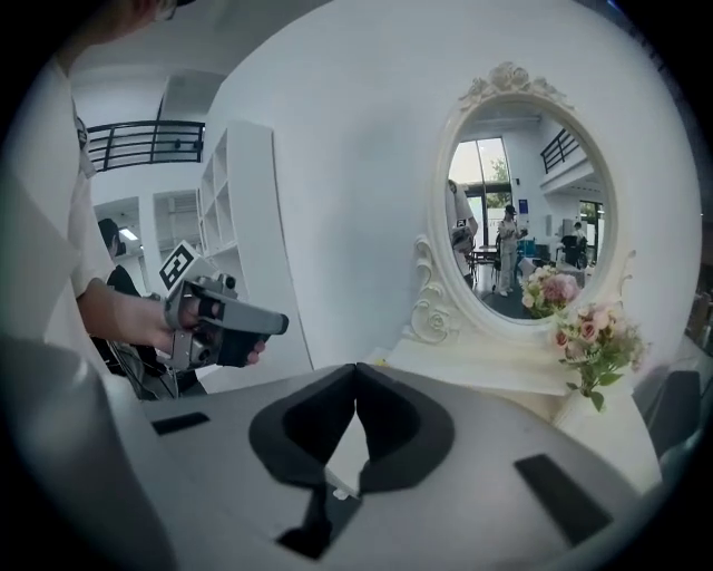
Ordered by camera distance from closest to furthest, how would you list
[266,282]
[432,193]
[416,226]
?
[432,193], [416,226], [266,282]

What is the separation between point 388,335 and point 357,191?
1.748 feet

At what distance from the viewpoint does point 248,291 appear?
68.9 centimetres

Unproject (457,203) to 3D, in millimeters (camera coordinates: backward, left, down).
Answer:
(-362, -252, -201)

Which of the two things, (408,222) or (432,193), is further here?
(408,222)

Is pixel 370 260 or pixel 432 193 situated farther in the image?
pixel 370 260

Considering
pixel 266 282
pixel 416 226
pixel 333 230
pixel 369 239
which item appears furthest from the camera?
pixel 266 282

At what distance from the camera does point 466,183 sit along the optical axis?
347mm

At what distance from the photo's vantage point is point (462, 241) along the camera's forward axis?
38.5 cm

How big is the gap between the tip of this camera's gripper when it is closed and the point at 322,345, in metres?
0.852

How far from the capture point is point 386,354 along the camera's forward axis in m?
0.609

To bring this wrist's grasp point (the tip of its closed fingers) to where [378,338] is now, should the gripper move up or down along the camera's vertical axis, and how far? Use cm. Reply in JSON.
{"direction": "down", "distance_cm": 16.8}

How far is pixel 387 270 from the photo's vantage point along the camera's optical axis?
1.825ft

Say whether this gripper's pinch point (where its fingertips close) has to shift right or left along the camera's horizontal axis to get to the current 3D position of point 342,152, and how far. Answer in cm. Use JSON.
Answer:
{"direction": "left", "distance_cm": 4.4}

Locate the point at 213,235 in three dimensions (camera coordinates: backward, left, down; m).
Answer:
(-0.977, 1.037, -0.346)

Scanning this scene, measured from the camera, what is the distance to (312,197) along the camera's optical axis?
2.123 feet

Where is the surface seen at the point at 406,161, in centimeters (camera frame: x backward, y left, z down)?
(-41.1, -14.2, -35.2)

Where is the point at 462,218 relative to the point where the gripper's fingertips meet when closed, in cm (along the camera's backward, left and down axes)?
(-26.7, -27.8, -22.1)

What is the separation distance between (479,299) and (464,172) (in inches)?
13.13

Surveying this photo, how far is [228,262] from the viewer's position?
1.074 metres

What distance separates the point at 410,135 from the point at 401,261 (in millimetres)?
380

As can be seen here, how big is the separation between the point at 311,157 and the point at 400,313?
2.338 feet

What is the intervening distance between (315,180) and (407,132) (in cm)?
38.9

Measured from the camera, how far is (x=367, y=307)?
64.7 cm

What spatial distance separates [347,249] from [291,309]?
0.497 meters

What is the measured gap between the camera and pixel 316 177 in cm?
60.5

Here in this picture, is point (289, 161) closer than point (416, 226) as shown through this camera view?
No
